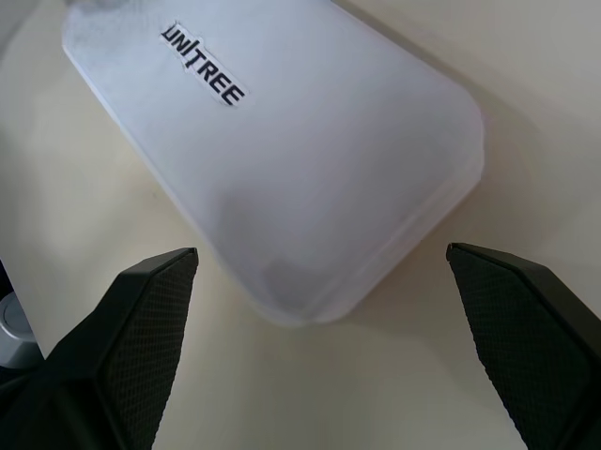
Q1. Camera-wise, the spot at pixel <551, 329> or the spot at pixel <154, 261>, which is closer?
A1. The spot at pixel <551, 329> is the nearer one.

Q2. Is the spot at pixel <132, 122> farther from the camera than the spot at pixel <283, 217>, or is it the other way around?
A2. That's the spot at pixel <132, 122>.

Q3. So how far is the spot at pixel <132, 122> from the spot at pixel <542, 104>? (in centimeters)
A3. Roughly 14.2 cm.

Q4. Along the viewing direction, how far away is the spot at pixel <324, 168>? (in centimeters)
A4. Roughly 10.8 cm.

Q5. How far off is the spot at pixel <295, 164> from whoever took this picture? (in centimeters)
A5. Somewhere near 11.1 cm.

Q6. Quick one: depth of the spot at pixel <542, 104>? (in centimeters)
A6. Its depth is about 11.2 cm.

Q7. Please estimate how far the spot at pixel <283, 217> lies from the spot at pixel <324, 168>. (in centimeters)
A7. Roughly 1.9 cm.

